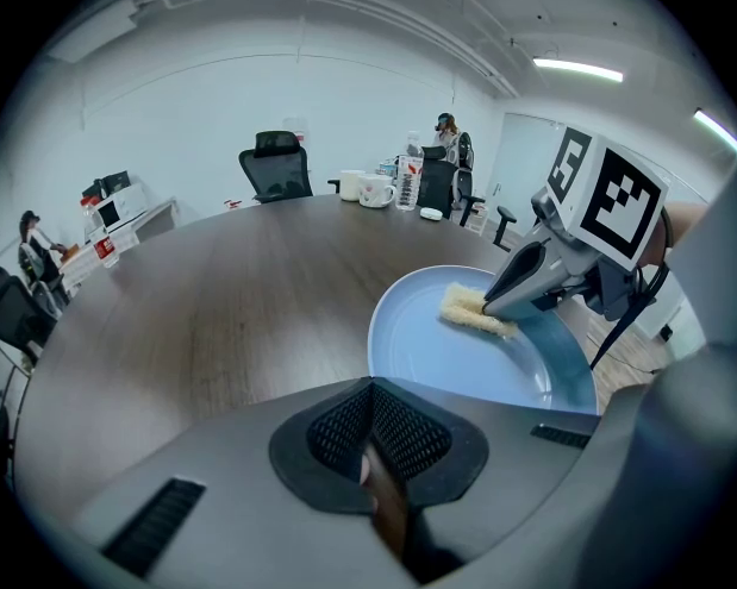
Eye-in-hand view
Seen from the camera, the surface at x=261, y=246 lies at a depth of 30.8 cm.
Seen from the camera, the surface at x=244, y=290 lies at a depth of 21.7 cm.
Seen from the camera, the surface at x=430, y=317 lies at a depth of 18.5 cm.
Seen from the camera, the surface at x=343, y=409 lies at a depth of 7.7 cm.
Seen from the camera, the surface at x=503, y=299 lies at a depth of 15.4 cm.
